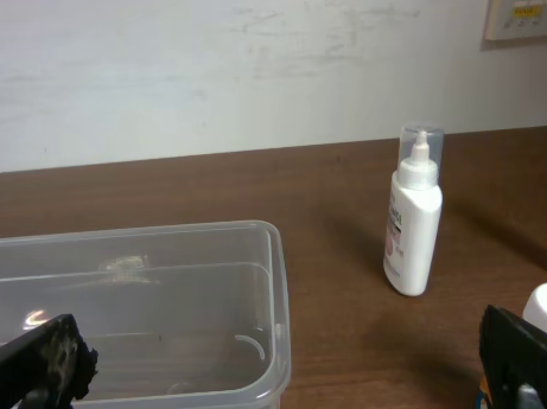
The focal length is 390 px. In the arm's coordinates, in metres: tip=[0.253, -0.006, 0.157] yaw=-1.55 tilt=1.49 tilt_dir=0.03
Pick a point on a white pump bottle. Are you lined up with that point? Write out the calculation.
White pump bottle: pixel (417, 193)
Spot straight below the gripper: below the image
Offset right in the image ≈ 0.105 m
Offset up in the image ≈ 0.180 m
Image right, in the arm's axes = (cos(yaw), sin(yaw)) = (cos(-1.55), sin(-1.55)) = (0.021, -1.000)
Image up, in the arm's axes = (-sin(yaw), cos(yaw)) = (1.000, 0.021)
Move = offset right × image right + offset up × image up = 0.105 × (0.021, -1.000) + 0.180 × (1.000, 0.021) = (0.182, -0.101) m
Target = tip + move = (0.253, -0.006) + (0.182, -0.101) = (0.435, -0.107) m
Distance to move = √(0.182² + (-0.101)²) = 0.208 m
Lined up (within 0.02 m)? 0.208 ≥ 0.02, so no
